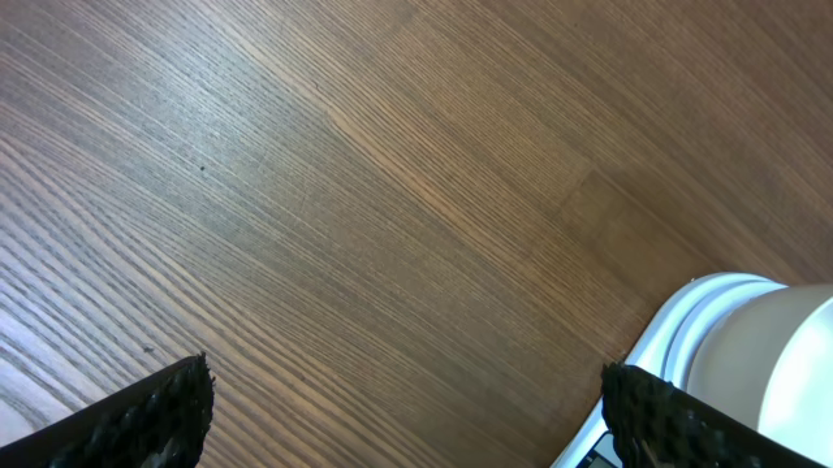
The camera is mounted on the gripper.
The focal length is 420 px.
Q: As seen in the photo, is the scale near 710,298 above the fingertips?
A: yes
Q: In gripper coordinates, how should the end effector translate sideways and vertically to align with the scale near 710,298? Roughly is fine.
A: right: 20 cm, down: 9 cm
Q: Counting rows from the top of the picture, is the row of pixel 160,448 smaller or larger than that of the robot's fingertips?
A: larger
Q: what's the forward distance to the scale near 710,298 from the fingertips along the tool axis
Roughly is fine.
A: 16 cm
